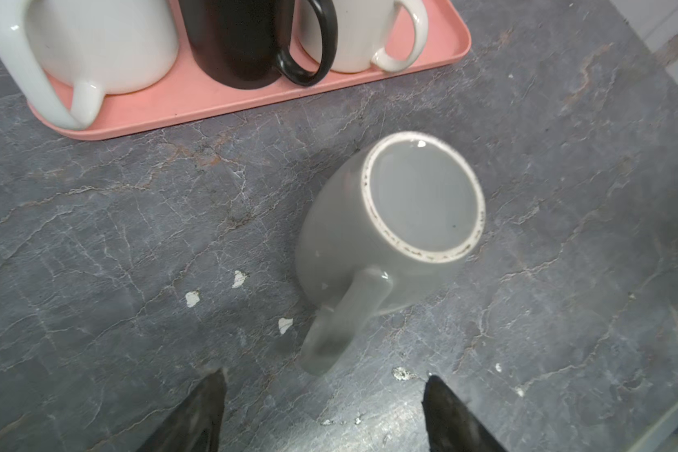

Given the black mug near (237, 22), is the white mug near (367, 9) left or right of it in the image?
Right.
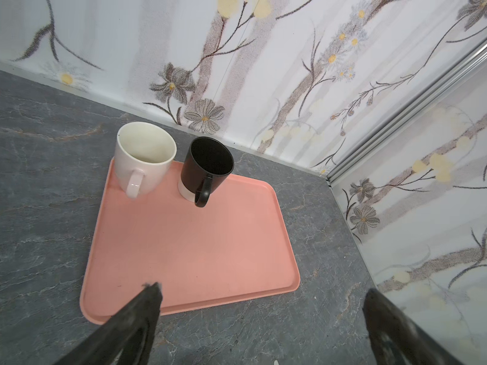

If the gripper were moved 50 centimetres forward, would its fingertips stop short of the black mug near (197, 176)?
No.
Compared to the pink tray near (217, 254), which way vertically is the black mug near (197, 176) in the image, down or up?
Up.
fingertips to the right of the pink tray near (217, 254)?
Yes.
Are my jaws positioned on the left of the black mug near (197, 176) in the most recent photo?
No.
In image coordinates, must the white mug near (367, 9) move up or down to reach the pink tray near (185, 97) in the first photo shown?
Down.
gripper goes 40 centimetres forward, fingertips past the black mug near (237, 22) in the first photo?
Yes.
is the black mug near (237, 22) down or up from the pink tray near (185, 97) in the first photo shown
Up.
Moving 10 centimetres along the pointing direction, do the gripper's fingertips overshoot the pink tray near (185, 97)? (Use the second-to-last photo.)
No.
